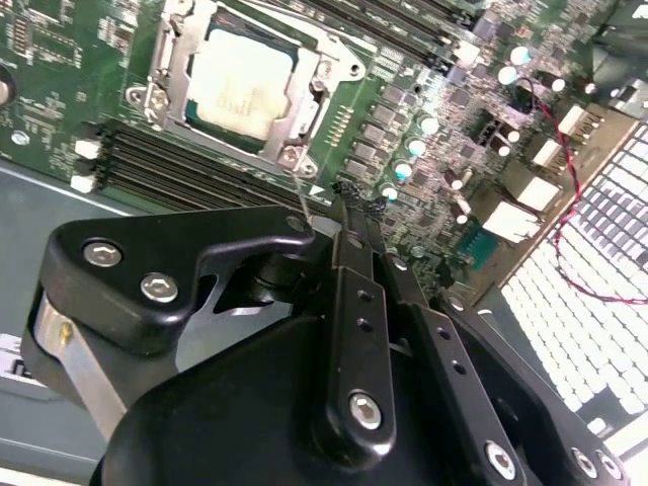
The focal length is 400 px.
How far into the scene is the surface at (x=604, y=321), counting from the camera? ~0.153 m
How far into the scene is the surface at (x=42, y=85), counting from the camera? ~0.197 m
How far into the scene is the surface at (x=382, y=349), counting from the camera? ~0.077 m
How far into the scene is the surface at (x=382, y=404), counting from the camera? ~0.065 m
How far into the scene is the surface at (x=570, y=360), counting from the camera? ~0.160 m
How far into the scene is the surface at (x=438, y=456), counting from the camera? ~0.069 m
